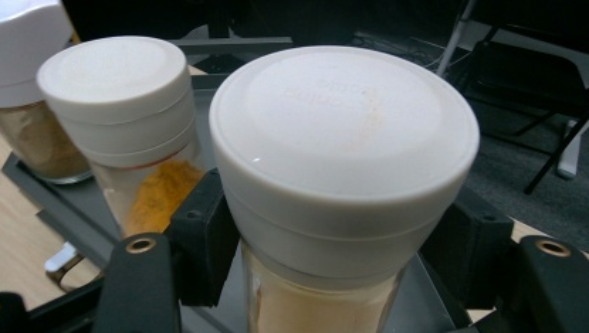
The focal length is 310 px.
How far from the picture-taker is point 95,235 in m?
0.207

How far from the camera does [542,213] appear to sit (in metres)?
1.254

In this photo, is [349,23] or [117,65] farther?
[349,23]

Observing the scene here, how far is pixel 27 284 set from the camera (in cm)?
30.1

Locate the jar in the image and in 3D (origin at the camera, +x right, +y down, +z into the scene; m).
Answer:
(344, 187), at (0.008, 0.004, 0.051)

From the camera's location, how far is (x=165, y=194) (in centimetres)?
15.4

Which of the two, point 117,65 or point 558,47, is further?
point 558,47

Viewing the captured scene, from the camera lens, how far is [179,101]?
5.16 inches

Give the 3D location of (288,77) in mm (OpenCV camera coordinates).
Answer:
(-1, -21, 71)

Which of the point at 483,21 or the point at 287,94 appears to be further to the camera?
the point at 483,21

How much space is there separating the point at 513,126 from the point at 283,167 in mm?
1953

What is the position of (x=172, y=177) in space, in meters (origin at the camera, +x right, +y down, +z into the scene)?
(-0.059, 0.006, 0.150)

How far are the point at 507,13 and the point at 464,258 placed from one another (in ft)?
4.326

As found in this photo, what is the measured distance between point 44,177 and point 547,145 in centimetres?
199.0

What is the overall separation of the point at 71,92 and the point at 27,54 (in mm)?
99

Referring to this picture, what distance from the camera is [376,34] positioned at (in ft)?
7.131

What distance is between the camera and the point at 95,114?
11.4 centimetres

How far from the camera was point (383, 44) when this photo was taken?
2.128 meters
